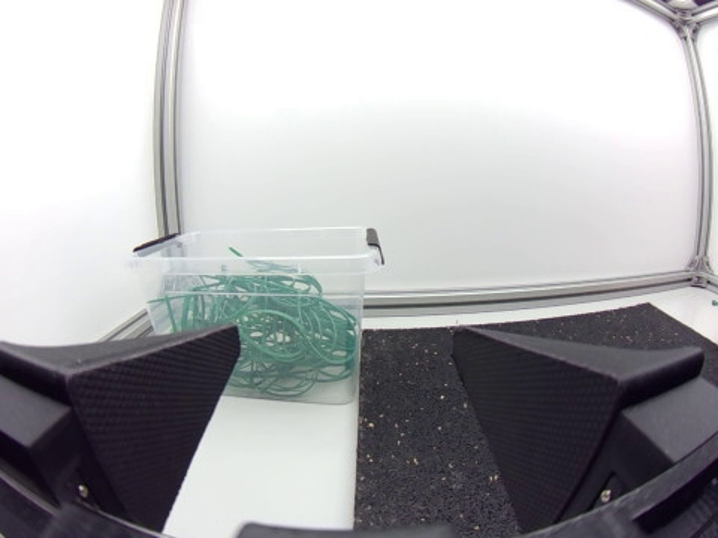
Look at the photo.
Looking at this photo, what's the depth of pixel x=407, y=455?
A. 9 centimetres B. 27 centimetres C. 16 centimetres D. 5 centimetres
B. 27 centimetres

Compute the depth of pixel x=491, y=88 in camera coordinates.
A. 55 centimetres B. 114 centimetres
A. 55 centimetres

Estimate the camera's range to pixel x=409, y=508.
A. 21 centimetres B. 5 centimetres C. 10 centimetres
A. 21 centimetres

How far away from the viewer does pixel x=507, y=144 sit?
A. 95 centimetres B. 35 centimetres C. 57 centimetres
C. 57 centimetres

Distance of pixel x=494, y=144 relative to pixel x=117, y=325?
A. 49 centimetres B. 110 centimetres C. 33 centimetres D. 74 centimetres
D. 74 centimetres

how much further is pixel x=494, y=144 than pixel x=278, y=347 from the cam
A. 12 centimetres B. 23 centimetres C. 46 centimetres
B. 23 centimetres

